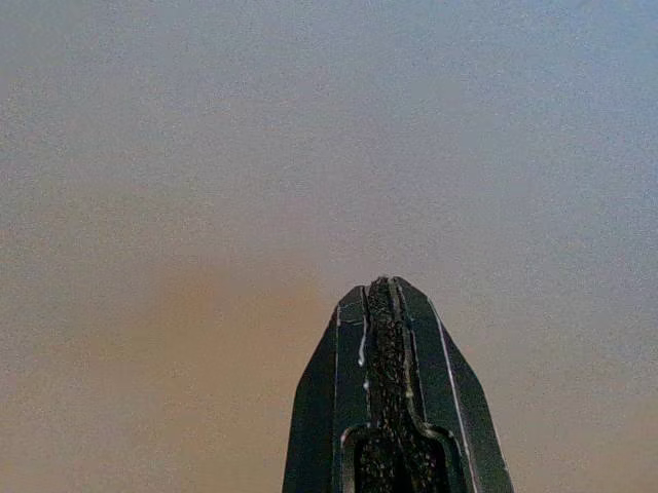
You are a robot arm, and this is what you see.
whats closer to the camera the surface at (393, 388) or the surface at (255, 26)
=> surface at (393, 388)
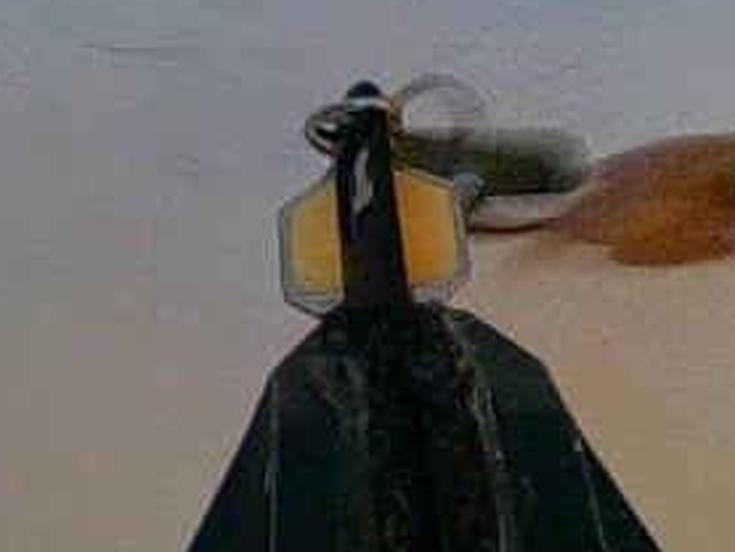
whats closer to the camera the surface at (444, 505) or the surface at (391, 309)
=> surface at (444, 505)
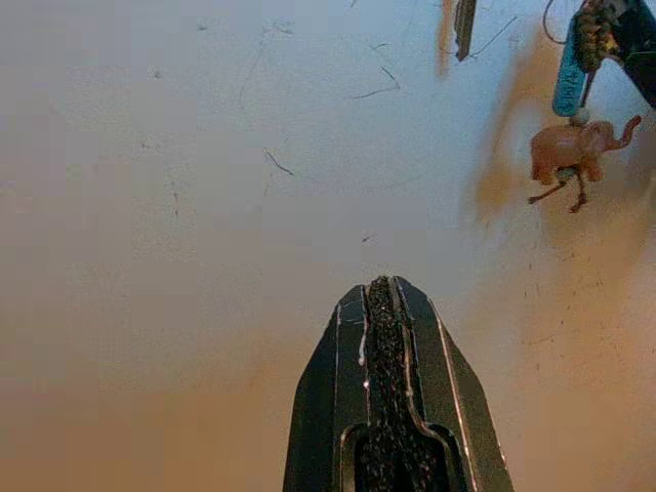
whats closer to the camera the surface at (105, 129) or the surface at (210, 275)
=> surface at (105, 129)
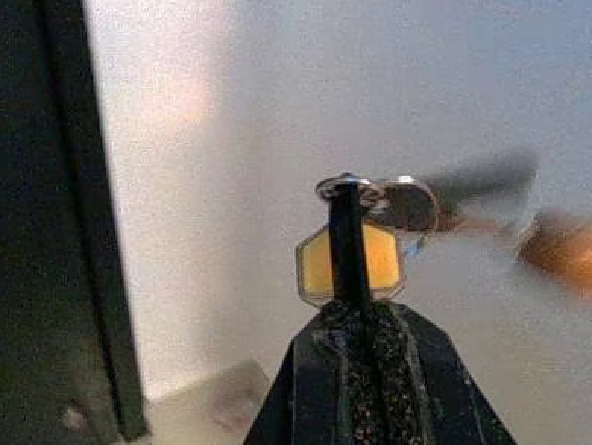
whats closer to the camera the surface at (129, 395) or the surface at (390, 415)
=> surface at (390, 415)
